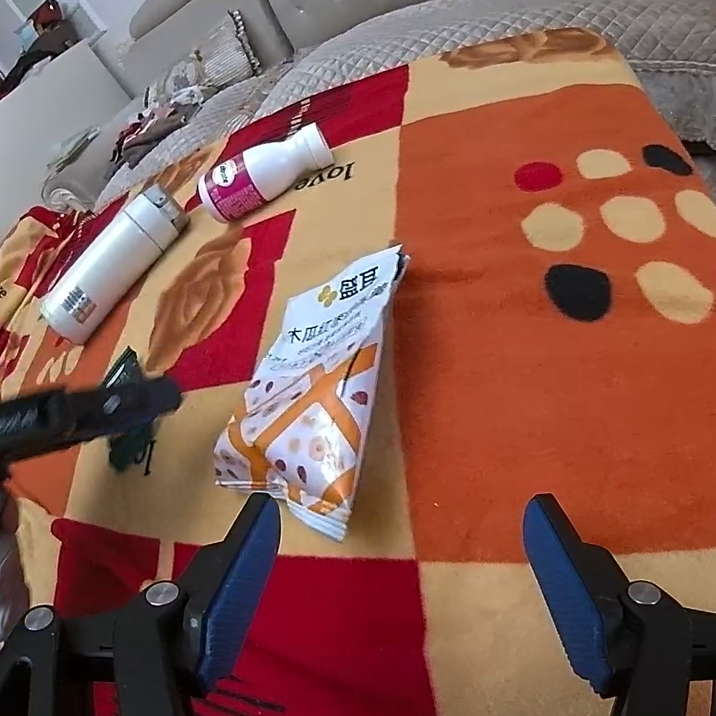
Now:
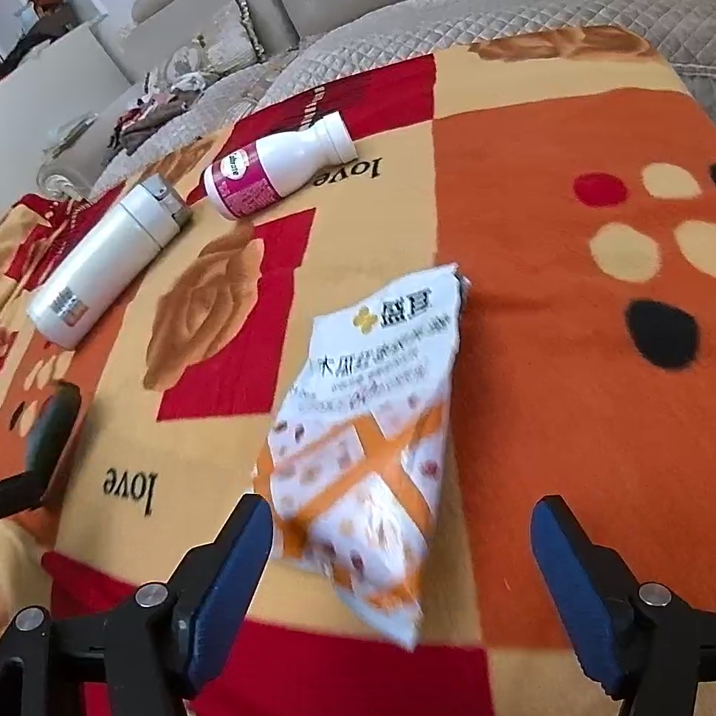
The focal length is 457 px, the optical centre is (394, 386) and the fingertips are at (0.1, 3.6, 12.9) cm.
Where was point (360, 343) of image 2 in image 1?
[322, 315]
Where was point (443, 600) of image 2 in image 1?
[382, 519]
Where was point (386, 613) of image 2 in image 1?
[323, 514]
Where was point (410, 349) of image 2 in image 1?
[356, 312]
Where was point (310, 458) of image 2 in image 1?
[273, 401]
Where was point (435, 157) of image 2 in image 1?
[399, 158]
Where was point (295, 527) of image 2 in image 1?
[256, 451]
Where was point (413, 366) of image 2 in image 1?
[355, 323]
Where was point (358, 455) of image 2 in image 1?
[306, 391]
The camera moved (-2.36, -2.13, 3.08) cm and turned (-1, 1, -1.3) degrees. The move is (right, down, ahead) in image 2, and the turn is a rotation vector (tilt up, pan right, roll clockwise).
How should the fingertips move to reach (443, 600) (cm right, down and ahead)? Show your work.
Same point in image 1: (382, 519)
Lens distortion: too large to triangulate
Estimated depth ≈ 13.3 cm
Right of the camera ≈ 1.5 cm
Down from the camera ≈ 6.8 cm
Offset = (right, down, depth) - fingertips = (1.5, 6.8, 13.3) - (0.1, 3.6, 12.9) = (1.4, 3.2, 0.4) cm
Would the fingertips close on that exact spot? no
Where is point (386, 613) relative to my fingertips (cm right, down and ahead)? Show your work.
Same point in image 1: (323, 514)
Lens distortion: too large to triangulate
Estimated depth ≈ 11.0 cm
Right of the camera ≈ -0.2 cm
Down from the camera ≈ 6.0 cm
Offset = (right, down, depth) - fingertips = (-0.2, 6.0, 11.0) - (0.1, 3.6, 12.9) = (-0.3, 2.4, -1.9) cm
Would the fingertips close on that exact spot? maybe
